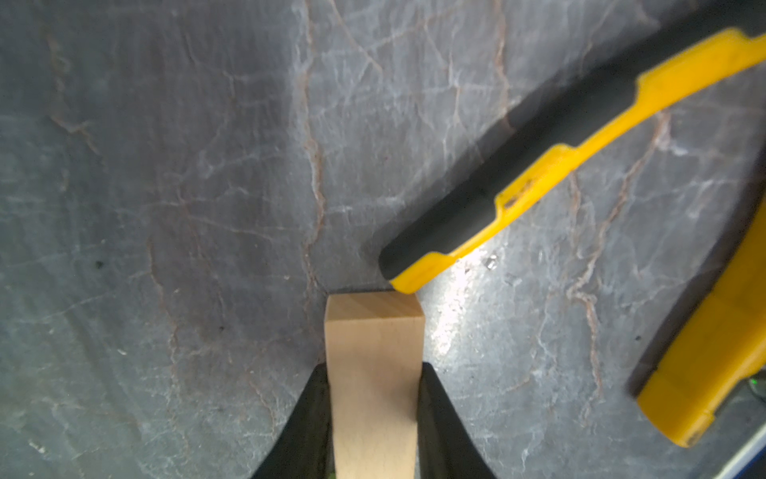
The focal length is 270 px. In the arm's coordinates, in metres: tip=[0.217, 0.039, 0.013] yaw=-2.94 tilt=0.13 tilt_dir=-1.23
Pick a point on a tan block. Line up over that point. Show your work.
Tan block: at (373, 332)
Going straight down, the gripper lands at: (378, 384)
Error right in the image ≈ -0.002 m
Error up in the image ≈ 0.027 m
Image right, in the arm's axes = (cos(yaw), sin(yaw)) = (cos(-2.94), sin(-2.94)) = (-0.980, -0.200)
Image up, in the arm's axes = (-sin(yaw), cos(yaw)) = (0.200, -0.980)
Move = error right × image right + error up × image up = -0.002 × (-0.980, -0.200) + 0.027 × (0.200, -0.980) = (0.007, -0.026) m
Target = tip + move = (0.217, 0.039) + (0.007, -0.026) = (0.224, 0.013) m
Distance to move = √(0.007² + (-0.026)²) = 0.027 m
Already lined up (within 0.02 m)? 0.027 ≥ 0.02, so no
